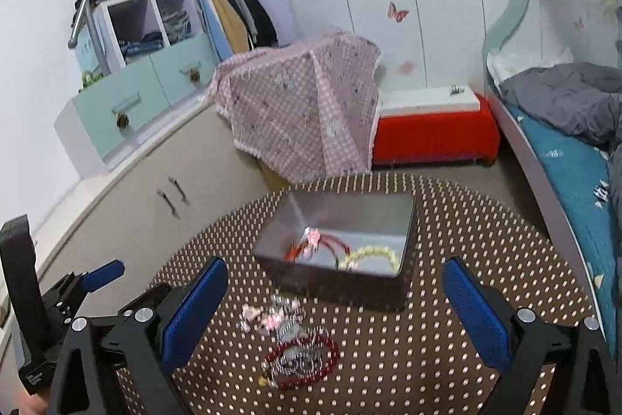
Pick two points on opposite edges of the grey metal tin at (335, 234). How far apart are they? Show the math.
Physical span ≈ 11.4 cm
Opposite edges: (325, 301), (342, 191)
Span in the image = √((342 - 325)² + (301 - 191)²) = 111 px
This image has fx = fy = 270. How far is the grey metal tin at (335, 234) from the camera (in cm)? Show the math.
Distance = focal length × physical span / span in the image = 270 × 11.4 / 111 = 27.7 cm
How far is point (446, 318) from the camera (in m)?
0.206
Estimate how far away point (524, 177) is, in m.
1.222
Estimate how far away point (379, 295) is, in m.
0.211
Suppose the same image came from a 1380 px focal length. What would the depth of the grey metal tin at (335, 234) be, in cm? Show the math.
Distance = focal length × physical span / span in the image = 1380 × 11.4 / 111 = 141.7 cm
